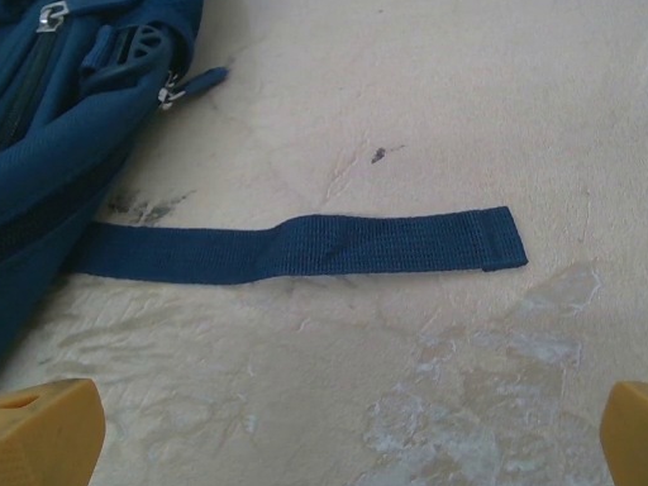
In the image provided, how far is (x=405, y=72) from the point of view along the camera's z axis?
231 millimetres

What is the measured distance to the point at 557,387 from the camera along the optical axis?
0.469 feet

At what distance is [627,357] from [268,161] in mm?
148

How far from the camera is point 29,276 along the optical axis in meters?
0.171

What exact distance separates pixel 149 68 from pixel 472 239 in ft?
0.450

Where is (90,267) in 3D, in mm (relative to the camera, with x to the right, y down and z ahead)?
(-88, 9, 191)

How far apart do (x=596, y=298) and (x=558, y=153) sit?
0.209 feet

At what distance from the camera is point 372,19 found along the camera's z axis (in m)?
0.259

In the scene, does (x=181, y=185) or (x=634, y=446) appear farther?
(x=181, y=185)

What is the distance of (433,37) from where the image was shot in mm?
244

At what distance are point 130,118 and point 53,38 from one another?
53mm

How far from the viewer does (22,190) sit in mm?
156

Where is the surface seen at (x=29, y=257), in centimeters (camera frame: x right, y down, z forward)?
(-9.7, 0.5, 16.9)

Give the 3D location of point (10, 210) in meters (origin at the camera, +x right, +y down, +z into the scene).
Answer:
(-0.095, -0.010, 0.155)

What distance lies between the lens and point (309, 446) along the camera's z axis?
0.145m

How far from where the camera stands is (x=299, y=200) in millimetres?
196

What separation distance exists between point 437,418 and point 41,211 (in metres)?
0.141

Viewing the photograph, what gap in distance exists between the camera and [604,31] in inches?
9.01

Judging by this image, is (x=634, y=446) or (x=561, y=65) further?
(x=561, y=65)

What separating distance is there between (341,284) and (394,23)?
0.511 ft

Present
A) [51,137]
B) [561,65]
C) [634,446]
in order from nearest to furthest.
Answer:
[634,446] < [51,137] < [561,65]

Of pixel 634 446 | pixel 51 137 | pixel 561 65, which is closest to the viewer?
pixel 634 446

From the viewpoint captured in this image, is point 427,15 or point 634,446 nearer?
point 634,446
